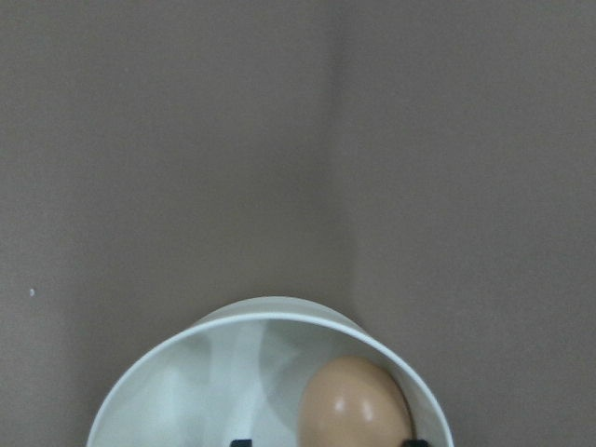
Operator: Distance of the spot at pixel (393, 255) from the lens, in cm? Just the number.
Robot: 17.3
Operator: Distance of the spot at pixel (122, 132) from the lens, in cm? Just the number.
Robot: 16.2
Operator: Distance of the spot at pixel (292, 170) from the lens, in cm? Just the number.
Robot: 16.6
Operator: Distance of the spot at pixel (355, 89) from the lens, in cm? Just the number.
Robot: 16.0
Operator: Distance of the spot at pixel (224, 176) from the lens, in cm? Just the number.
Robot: 16.6
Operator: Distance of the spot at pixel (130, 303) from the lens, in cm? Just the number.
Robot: 17.5
